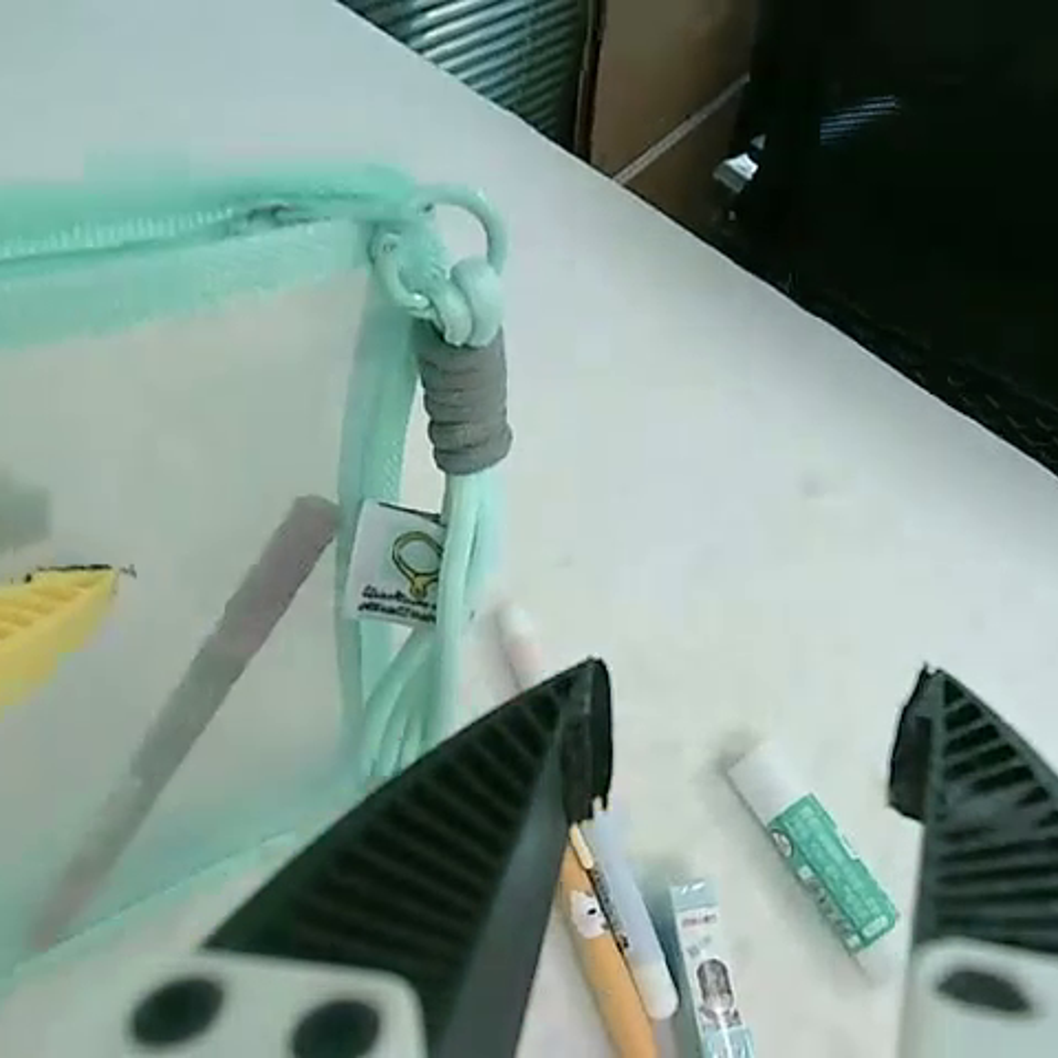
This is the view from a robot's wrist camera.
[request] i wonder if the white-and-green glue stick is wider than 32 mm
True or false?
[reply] False
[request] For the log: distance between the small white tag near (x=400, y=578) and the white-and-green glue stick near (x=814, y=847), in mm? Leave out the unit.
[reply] 180
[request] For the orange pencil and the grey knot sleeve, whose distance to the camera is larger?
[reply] orange pencil
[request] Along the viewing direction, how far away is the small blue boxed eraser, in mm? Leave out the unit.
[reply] 286
